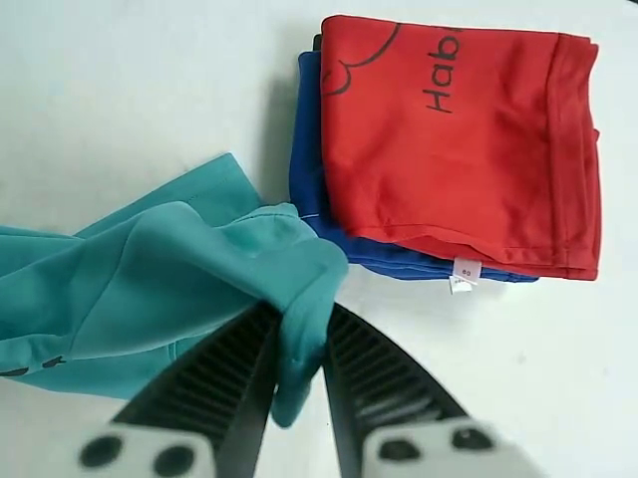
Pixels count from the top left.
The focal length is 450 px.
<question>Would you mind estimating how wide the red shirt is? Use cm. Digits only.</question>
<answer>15.4</answer>
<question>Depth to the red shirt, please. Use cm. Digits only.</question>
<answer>25.7</answer>
